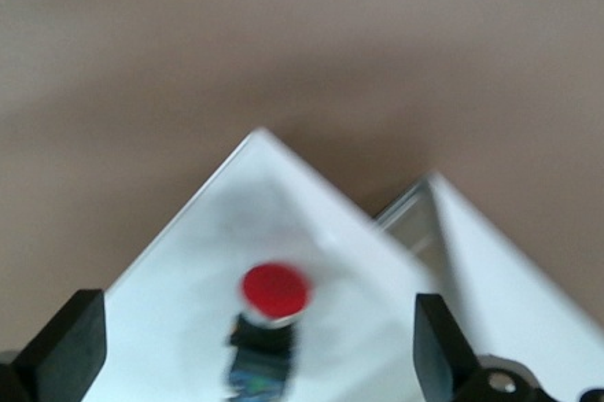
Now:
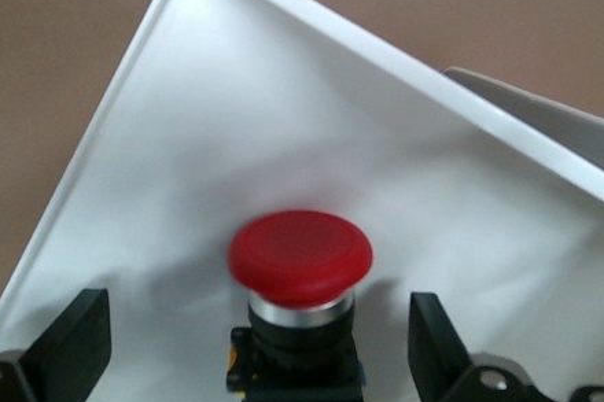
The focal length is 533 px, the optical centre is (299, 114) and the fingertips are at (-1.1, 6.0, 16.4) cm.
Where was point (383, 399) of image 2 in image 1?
[308, 373]
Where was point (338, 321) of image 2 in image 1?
[285, 327]
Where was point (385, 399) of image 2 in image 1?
[309, 373]
